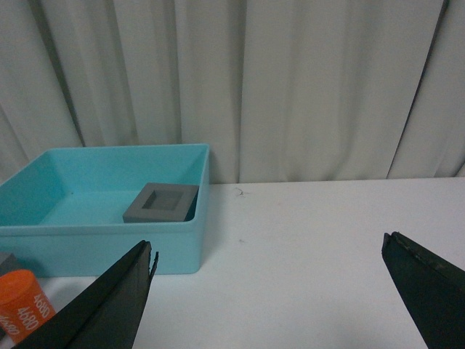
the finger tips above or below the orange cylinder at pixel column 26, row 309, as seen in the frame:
above
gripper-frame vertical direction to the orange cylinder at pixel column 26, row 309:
down
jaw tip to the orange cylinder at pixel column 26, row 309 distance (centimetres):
33
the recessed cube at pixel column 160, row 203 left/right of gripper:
left
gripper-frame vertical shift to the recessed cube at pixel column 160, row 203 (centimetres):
19 down
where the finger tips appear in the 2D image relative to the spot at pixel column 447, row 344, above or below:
above
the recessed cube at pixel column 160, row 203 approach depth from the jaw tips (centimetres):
30
